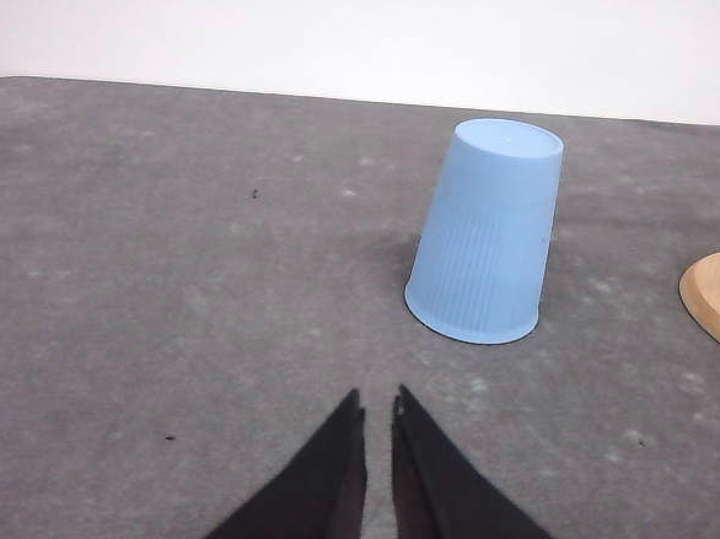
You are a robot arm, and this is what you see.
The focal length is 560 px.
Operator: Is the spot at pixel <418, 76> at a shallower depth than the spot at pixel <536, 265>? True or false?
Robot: false
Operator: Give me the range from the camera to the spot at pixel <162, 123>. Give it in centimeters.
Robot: 57.6
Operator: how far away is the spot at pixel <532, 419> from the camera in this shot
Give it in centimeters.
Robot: 27.5
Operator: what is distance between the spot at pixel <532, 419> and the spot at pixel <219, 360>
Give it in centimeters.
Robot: 16.3
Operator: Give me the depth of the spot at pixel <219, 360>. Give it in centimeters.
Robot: 29.4
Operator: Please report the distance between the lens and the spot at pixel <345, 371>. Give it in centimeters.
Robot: 29.5
